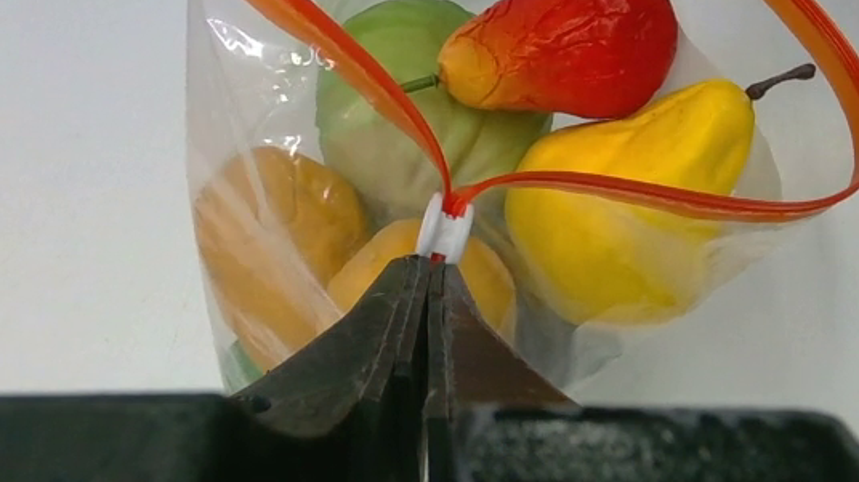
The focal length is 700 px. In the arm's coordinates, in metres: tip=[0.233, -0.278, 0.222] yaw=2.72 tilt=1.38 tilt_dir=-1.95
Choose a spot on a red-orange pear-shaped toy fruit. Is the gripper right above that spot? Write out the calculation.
Red-orange pear-shaped toy fruit: at (568, 50)
Spot straight below the gripper: (533, 434)
Gap right in the image ~ 0.033 m
Gap up in the image ~ 0.085 m
Image right, in the arm's axes = (cos(yaw), sin(yaw)) = (cos(2.72), sin(2.72)) = (-0.912, 0.409)
Image up, in the arm's axes = (-sin(yaw), cos(yaw)) = (-0.409, -0.912)
Move = gap right * image right + gap up * image up = 0.033 * (-0.912, 0.409) + 0.085 * (-0.409, -0.912) = (-0.065, -0.064) m
Target = tip + move = (0.233, -0.278) + (-0.065, -0.064) = (0.168, -0.342) m
Length of the move = sqrt((-0.065)**2 + (-0.064)**2) = 0.091 m
Lined up (within 0.02 m)? 0.091 >= 0.02, so no
